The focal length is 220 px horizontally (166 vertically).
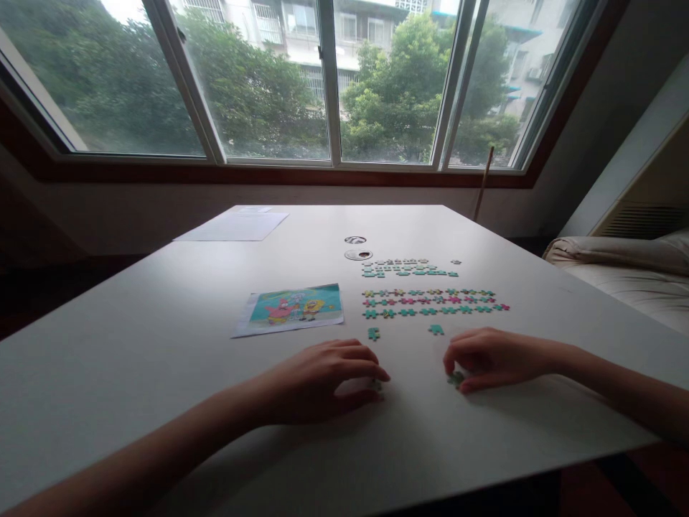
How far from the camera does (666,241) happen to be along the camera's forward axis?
3.191ft

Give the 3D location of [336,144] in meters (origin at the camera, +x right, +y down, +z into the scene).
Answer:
(-0.036, -0.946, 1.374)

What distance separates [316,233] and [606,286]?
136.6cm

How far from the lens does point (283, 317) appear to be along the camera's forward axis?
357mm

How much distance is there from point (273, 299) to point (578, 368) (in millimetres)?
410

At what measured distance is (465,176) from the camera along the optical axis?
1.470 metres

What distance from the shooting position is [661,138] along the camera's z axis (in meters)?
0.862

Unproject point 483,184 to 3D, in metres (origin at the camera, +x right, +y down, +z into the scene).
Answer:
(1.077, -0.765, 1.515)

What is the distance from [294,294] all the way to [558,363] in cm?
37.4

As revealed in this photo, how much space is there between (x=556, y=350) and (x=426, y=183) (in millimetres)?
1576

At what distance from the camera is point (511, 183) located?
1.541 metres

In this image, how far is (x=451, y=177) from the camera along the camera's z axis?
1.456 m

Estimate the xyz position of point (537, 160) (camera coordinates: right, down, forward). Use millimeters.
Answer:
(1550, -1058, 1494)

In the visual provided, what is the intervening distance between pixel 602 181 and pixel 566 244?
0.683m

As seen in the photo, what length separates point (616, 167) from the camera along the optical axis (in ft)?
3.543

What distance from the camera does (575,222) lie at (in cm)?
138.6

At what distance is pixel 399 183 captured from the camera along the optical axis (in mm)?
1474
